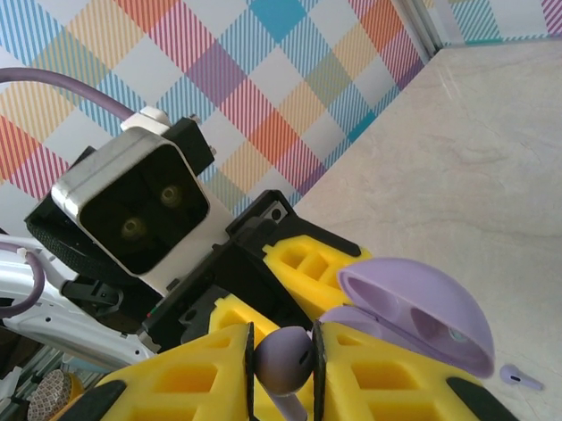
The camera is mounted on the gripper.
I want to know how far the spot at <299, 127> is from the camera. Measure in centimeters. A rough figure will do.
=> about 77 cm
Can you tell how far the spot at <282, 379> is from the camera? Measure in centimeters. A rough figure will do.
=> about 8 cm
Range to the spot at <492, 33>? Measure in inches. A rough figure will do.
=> about 27 in
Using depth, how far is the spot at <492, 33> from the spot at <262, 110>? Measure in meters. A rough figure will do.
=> about 0.48 m
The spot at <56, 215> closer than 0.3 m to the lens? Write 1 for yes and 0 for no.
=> 1
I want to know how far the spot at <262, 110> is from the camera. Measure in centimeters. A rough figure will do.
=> about 73 cm
